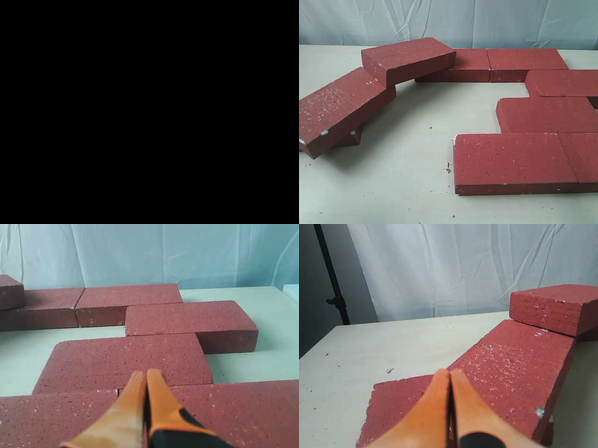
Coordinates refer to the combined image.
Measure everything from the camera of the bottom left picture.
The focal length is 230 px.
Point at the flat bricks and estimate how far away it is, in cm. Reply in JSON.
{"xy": [127, 359], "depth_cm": 34.7}
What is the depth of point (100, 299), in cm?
53.2
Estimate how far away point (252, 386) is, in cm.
28.7
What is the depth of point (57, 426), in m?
0.255
